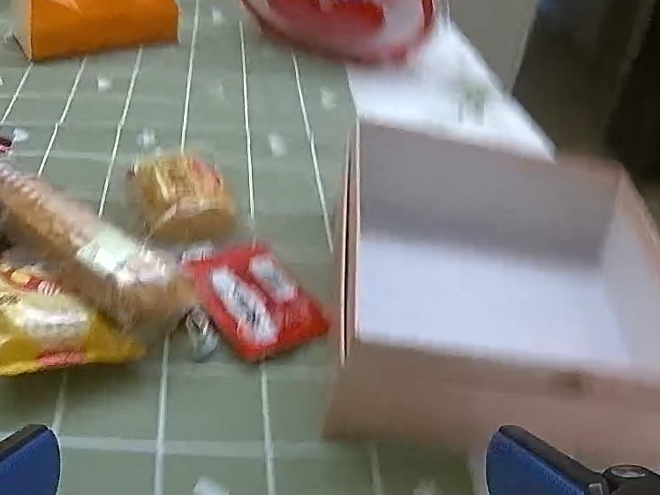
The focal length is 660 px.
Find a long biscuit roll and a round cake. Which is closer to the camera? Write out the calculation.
Long biscuit roll: pixel (79, 245), depth ≈ 32.8 cm
Round cake: pixel (185, 196), depth ≈ 38.7 cm
Depths: 32.8 < 38.7
Answer: long biscuit roll
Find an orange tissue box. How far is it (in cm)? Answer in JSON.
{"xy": [96, 11], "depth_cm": 56.6}
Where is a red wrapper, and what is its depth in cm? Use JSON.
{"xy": [255, 302], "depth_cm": 36.2}
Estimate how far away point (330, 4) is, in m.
0.603
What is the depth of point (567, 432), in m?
0.296
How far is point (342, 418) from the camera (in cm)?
30.2
